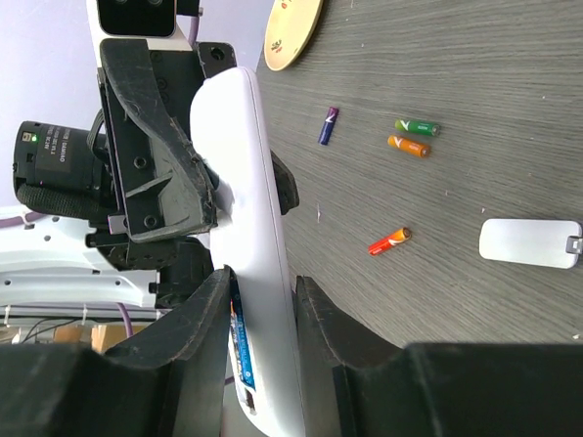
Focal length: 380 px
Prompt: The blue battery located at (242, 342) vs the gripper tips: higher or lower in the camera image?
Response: The blue battery located at (242, 342) is lower in the camera image.

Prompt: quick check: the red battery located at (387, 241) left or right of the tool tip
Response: Hmm, right.

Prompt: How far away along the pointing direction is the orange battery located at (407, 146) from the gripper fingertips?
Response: Still 17.8 centimetres.

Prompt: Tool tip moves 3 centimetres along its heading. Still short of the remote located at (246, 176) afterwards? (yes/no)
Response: No

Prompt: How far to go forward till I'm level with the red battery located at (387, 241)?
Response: That'd be 12.2 centimetres.

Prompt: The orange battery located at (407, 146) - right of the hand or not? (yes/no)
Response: Yes

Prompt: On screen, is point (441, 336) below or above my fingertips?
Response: In the picture, point (441, 336) is below the fingertips.

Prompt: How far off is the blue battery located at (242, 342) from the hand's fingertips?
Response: roughly 2.6 centimetres

